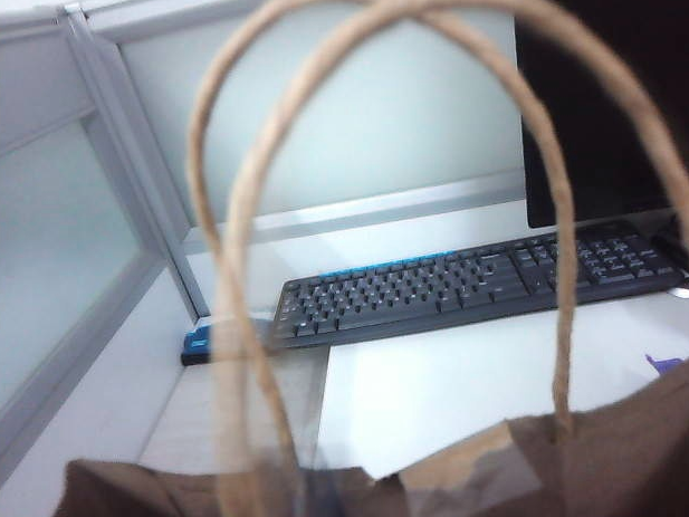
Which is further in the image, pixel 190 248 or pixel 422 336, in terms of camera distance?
pixel 190 248

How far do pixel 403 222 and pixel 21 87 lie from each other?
0.434 metres

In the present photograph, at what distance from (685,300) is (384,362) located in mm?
312

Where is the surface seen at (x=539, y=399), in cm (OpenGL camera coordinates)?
(17.3, -12.4, -44.6)

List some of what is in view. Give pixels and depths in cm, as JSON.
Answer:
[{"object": "keyboard", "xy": [467, 285], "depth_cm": 58.5}]

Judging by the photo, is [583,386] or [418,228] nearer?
[583,386]

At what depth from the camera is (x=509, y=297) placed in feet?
1.791

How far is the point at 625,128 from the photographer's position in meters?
0.486

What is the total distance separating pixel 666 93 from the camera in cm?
46.7

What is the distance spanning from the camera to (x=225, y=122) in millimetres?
645

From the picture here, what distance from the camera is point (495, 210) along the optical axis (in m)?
0.641

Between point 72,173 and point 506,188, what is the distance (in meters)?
0.498

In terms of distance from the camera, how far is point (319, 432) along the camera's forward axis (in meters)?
0.471

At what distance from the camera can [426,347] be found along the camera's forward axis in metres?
0.540

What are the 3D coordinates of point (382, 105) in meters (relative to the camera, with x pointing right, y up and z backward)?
(0.046, 0.187, -0.618)

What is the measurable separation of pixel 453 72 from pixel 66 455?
0.567 meters

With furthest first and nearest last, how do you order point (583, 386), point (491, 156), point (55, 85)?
point (491, 156), point (55, 85), point (583, 386)

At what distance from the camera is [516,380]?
47.1cm
